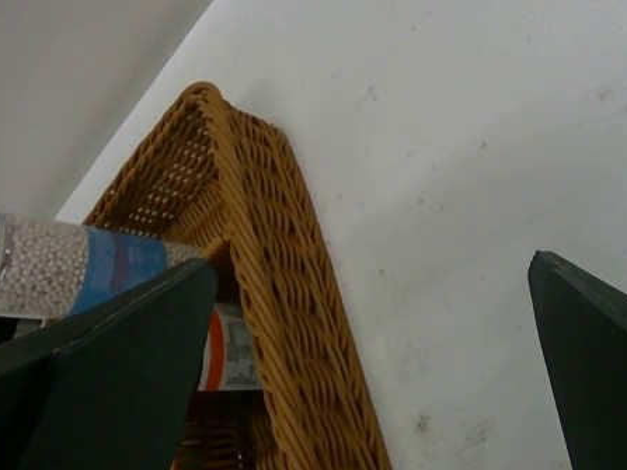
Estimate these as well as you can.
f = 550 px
(1) Could you tell me how far to the left or right the wicker basket at (289, 465) is from the fingers?
Solution: 3.6cm left
(2) fingertips—the jar at (9, 264) distance?
Solution: approx. 25.0cm
(3) Depth estimate for the wicker basket at (289, 465), please.
Solution: approx. 22.6cm
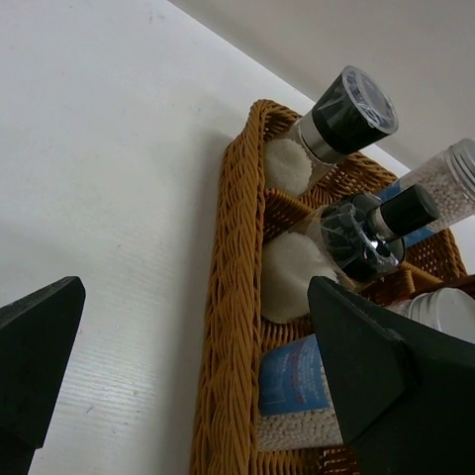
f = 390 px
(4) Could you tell me how far to the left or right the wicker basket at (254, 213) is from the fingers?
Solution: 3.9cm right
(5) Depth estimate for the wicker basket at (254, 213), please.
Solution: approx. 27.7cm
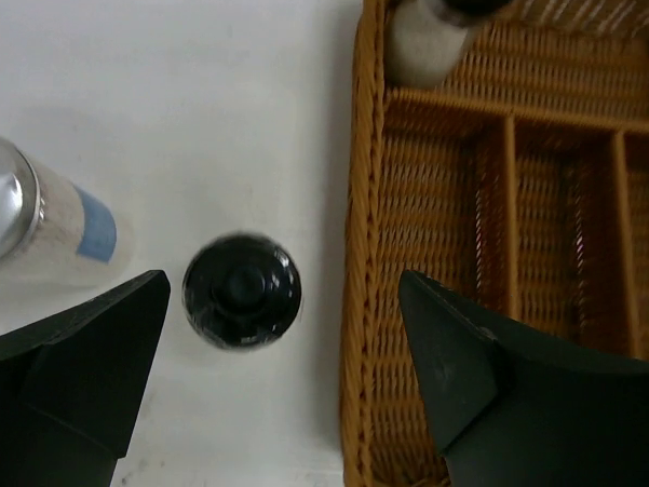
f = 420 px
(6) Could you tell me how far to the left or right the wicker basket at (499, 184) is from the fingers?
Solution: 14.7cm right
(7) Depth estimate for the wicker basket at (499, 184), please.
Solution: approx. 29.2cm
